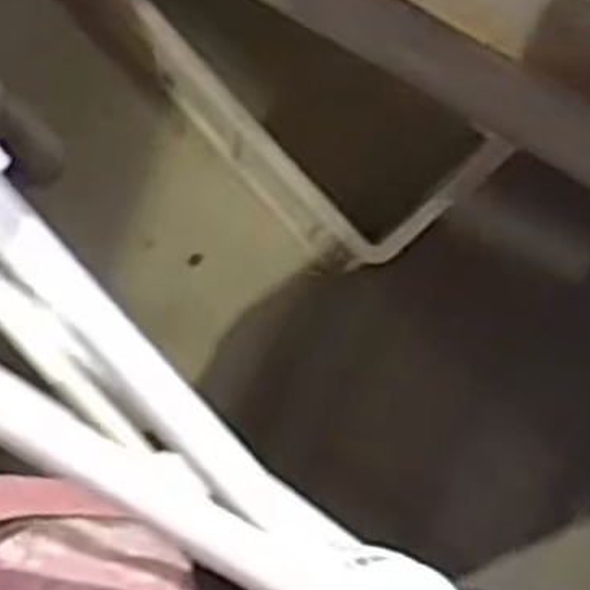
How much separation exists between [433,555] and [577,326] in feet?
1.041

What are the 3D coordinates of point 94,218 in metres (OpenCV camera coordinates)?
(-0.270, -0.103, 1.553)

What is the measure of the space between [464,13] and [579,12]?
0.170 feet

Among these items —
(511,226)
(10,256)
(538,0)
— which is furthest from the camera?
(511,226)

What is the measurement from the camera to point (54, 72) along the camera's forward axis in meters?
1.556

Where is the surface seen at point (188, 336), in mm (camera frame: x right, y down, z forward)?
(-130, 50, 1427)

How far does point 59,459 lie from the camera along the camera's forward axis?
359mm

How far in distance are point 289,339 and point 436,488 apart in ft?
0.824

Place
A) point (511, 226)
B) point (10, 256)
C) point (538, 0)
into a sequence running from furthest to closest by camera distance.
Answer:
point (511, 226) → point (538, 0) → point (10, 256)

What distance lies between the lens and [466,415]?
144.3 centimetres

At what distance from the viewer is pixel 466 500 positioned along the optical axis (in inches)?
57.05

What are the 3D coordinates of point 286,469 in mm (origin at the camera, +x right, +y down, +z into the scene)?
(-13, 203, 1412)

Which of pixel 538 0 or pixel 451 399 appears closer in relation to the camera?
pixel 538 0

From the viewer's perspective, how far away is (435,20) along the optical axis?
542 mm

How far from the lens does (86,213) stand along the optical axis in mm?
1560

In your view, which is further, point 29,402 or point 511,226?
point 511,226

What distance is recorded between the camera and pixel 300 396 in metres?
1.406

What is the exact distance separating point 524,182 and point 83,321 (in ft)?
3.509

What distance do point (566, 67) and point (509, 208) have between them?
0.848m

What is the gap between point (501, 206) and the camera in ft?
4.545

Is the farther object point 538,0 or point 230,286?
point 230,286

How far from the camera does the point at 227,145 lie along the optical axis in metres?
1.377

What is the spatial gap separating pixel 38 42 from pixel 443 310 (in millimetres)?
653
